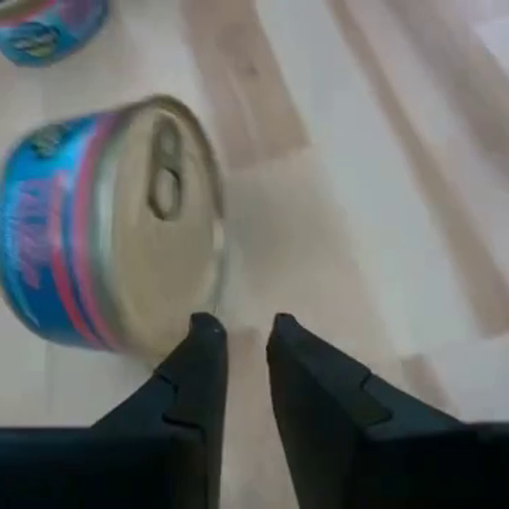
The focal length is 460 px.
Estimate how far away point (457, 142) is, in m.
0.187
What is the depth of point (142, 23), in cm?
27.9
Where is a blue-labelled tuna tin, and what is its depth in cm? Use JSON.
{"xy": [108, 232], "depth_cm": 12.0}
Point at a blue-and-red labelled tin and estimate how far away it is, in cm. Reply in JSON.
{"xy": [38, 28], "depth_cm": 26.3}
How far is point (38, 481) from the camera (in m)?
0.036
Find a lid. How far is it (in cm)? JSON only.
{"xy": [161, 226], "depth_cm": 14.1}
